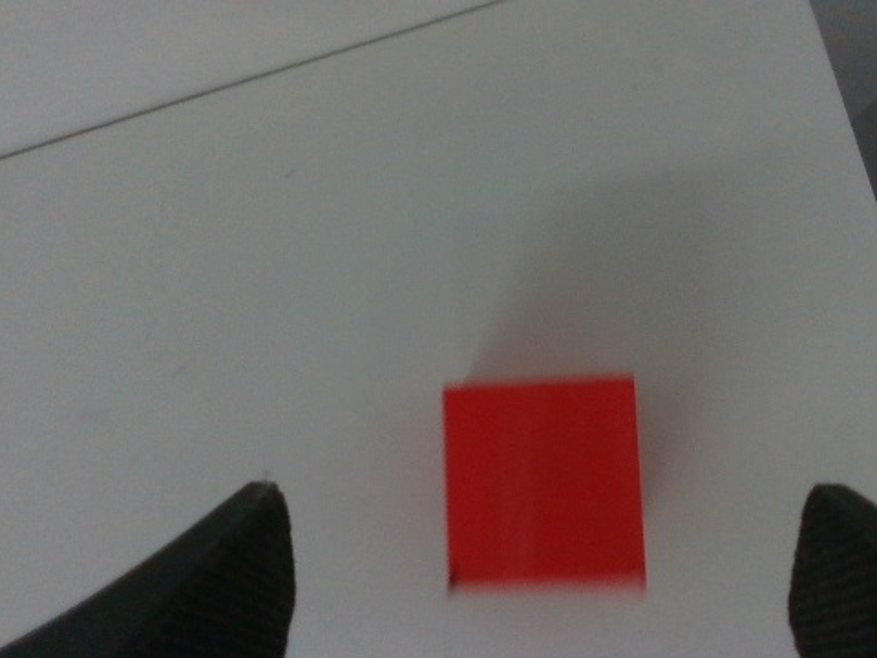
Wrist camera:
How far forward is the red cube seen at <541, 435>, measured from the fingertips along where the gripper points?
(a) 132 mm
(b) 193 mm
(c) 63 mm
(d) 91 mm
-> d
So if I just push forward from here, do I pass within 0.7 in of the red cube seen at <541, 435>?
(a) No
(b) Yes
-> a
